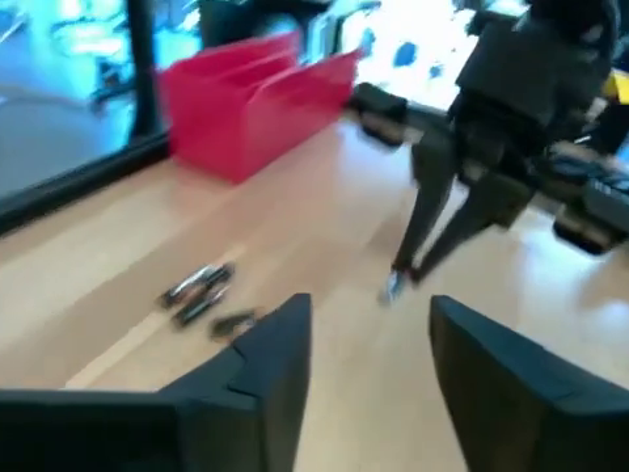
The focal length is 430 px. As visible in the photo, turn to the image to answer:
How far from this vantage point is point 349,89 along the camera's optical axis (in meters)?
0.619

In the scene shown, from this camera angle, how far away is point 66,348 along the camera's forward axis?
264mm

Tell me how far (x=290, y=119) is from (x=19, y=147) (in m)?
2.150

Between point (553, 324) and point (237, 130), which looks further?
point (237, 130)

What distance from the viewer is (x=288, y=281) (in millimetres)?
341

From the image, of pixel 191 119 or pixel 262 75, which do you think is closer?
pixel 191 119

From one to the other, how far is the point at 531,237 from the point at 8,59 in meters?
3.641

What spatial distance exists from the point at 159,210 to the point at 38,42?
3.827 meters

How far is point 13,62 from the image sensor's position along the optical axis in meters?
2.945

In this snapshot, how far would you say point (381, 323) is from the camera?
318 millimetres

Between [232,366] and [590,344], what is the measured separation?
0.357 meters

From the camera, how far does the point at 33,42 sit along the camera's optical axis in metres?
3.290

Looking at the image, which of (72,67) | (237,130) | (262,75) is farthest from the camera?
(72,67)

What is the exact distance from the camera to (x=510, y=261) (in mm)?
407

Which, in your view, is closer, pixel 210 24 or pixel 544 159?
pixel 544 159

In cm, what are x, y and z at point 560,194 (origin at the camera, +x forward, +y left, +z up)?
(23.5, -13.8, 2.3)

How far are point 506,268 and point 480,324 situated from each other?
346 mm

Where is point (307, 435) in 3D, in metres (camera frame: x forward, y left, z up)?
(0.240, 0.004, -0.114)

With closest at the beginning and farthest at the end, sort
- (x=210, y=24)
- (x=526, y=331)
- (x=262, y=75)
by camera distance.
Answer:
1. (x=526, y=331)
2. (x=262, y=75)
3. (x=210, y=24)

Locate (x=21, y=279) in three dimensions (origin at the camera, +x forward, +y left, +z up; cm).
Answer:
(30.3, 20.9, -3.1)

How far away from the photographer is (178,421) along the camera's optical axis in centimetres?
3.6

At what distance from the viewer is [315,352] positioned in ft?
0.946

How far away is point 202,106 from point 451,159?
0.253m
